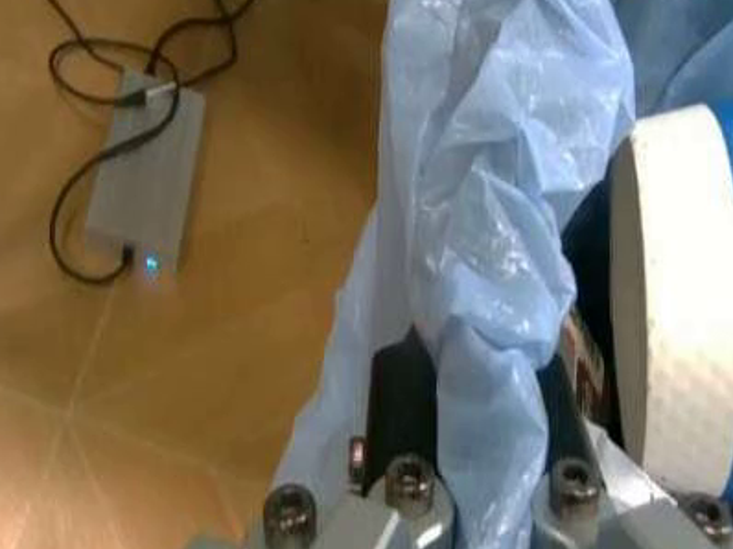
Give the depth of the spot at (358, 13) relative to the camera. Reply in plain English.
I'd estimate 54 inches.
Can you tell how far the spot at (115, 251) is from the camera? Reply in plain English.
Estimated at 38 inches.
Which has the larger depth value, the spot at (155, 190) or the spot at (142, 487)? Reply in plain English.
It's the spot at (155, 190).
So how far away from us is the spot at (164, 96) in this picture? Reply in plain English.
Somewhere near 42 inches.
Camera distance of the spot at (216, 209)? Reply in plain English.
It's about 42 inches away.
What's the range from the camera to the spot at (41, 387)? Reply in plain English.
Looks like 34 inches.
